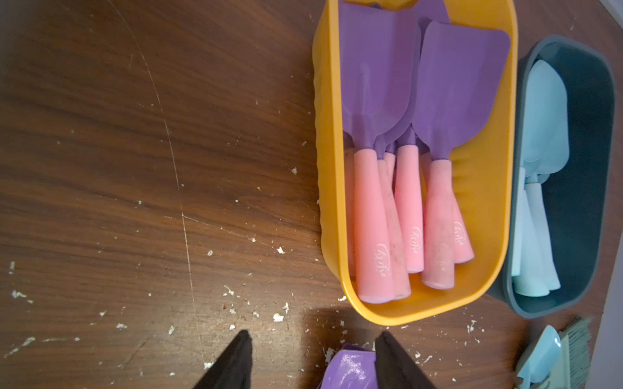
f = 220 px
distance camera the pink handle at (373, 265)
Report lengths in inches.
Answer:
around 6.3 inches
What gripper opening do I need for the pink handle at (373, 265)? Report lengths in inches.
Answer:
around 1.0 inches
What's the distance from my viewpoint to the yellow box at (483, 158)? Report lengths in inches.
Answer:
around 7.6 inches
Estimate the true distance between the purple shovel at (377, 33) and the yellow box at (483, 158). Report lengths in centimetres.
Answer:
around 13.6 centimetres
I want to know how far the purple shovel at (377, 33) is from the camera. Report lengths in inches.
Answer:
around 6.8 inches
